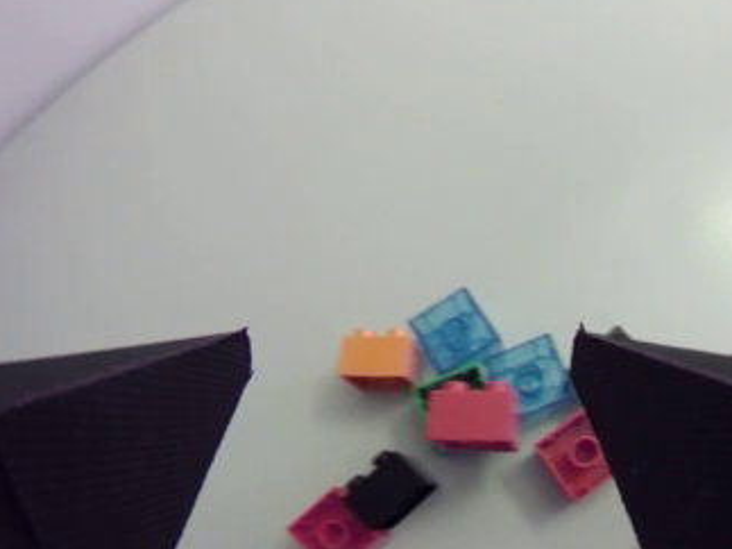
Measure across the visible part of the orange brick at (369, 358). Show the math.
Actual span ≈ 3.7 cm
Edges: (336, 358), (418, 358)
Span in pixels = 418 - 336 = 82 px
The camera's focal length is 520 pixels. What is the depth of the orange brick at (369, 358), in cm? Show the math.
Distance = focal length · actual span / span in pixels = 520 · 3.7 / 82 = 23.5 cm
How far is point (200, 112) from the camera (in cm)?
40.6
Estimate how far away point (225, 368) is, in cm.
9.3
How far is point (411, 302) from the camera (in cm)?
26.4
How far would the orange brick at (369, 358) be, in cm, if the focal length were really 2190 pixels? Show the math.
Distance = focal length · actual span / span in pixels = 2190 · 3.7 / 82 = 98.8 cm
